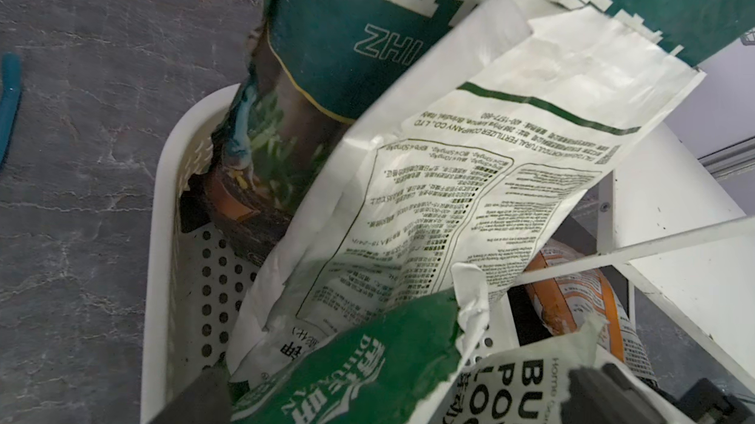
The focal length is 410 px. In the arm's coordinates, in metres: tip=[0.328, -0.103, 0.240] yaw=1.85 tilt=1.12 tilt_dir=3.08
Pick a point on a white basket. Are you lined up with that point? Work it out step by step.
White basket: at (160, 241)
Where the gripper would land, going straight down: (188, 410)
Offset right in the image ≈ -0.047 m
Offset up in the image ≈ 0.065 m
Image right, in the arm's axes = (cos(yaw), sin(yaw)) = (cos(1.85), sin(1.85)) = (-0.276, 0.961)
Image up, in the arm's axes = (-sin(yaw), cos(yaw)) = (-0.961, -0.276)
Move = offset right · image right + offset up · image up = -0.047 · (-0.276, 0.961) + 0.065 · (-0.961, -0.276) = (-0.049, -0.063) m
Goal = tip + move = (0.328, -0.103) + (-0.049, -0.063) = (0.279, -0.166) m
Distance to move = √((-0.049)² + (-0.063)²) = 0.080 m
Lined up (within 0.02 m)? 0.080 ≥ 0.02, so no
